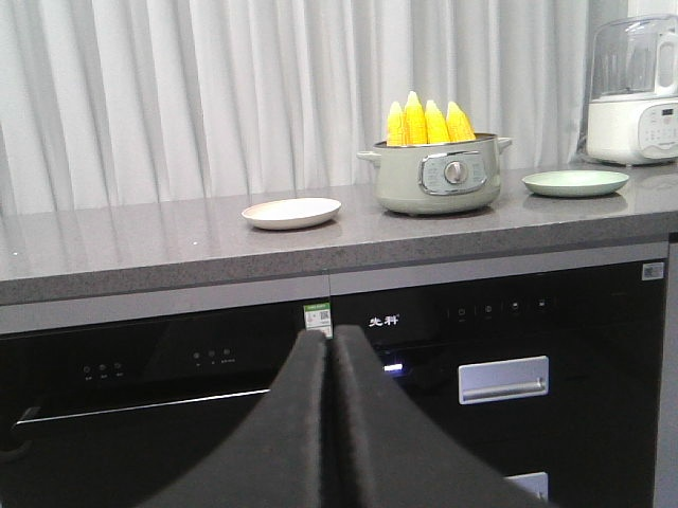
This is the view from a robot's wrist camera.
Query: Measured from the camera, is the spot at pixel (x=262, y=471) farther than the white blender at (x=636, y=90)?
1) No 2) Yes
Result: 1)
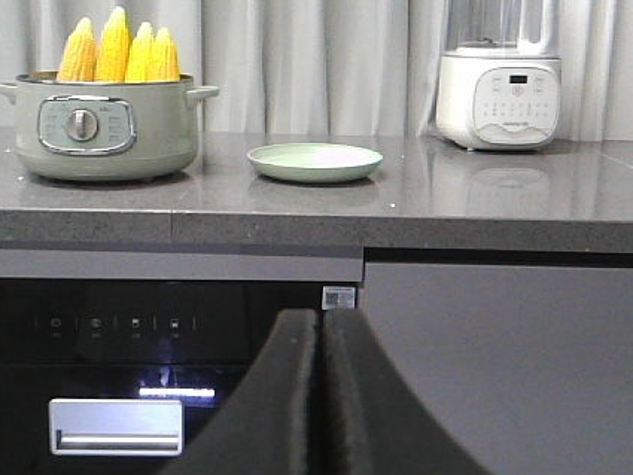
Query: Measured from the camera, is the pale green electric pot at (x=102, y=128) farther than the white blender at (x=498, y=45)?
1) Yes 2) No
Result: 2)
